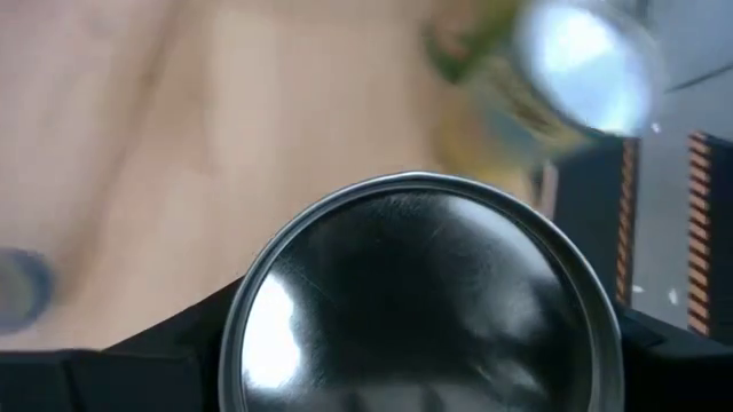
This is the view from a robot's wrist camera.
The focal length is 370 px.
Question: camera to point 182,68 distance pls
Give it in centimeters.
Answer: Close to 36.0 cm.

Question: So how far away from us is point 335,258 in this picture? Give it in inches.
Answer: About 2.9 in from the camera.

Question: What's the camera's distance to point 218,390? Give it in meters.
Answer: 0.064 m.

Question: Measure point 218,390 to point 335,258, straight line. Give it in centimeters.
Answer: It's about 3.1 cm.

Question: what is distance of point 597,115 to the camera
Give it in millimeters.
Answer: 151 mm.

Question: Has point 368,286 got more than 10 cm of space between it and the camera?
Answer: No.

